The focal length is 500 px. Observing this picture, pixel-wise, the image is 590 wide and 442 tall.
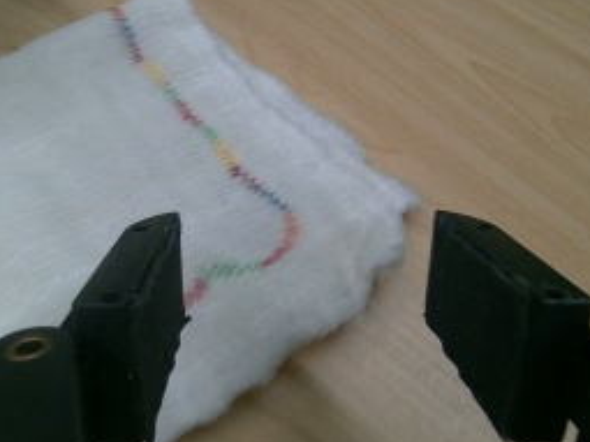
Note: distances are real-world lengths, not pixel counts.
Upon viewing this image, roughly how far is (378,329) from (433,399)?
0.078 feet

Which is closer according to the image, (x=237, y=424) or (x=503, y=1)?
(x=237, y=424)

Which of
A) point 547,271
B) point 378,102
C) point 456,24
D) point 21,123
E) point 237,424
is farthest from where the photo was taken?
point 456,24

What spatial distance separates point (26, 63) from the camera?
171 millimetres

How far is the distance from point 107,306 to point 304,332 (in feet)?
0.288

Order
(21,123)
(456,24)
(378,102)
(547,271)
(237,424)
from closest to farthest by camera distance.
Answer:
(547,271)
(237,424)
(21,123)
(378,102)
(456,24)

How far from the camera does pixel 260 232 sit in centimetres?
16.0

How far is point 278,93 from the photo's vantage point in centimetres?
18.7

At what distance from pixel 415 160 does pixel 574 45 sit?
106mm

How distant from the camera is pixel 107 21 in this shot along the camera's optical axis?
178 millimetres

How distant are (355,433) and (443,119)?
11.9 cm

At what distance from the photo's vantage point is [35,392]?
5.5 centimetres

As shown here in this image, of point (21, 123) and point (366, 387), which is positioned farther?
point (21, 123)

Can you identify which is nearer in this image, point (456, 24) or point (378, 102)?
point (378, 102)

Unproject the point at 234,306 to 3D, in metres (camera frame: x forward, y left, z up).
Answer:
(0.147, 0.018, -0.025)

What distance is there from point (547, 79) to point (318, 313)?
144mm

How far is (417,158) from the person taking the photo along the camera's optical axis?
0.184m

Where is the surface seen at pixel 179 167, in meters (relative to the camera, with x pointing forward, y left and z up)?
(0.168, 0.039, 0.018)

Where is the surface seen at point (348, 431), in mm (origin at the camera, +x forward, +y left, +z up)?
(136, -14, -56)

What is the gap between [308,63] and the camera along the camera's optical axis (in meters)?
0.200

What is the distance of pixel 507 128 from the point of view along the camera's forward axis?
19.6 cm

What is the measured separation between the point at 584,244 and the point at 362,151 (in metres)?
0.080

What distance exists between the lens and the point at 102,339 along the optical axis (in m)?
0.066
